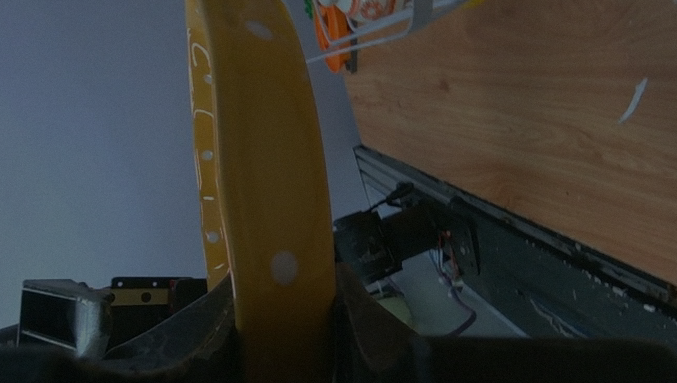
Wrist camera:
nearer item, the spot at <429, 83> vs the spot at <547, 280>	the spot at <547, 280>
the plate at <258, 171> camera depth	9 cm
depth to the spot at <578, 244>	35 cm
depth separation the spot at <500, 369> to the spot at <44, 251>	71 cm
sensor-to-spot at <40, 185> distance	72 cm
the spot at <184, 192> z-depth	78 cm
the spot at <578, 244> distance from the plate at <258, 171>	33 cm
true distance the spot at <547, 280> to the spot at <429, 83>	23 cm
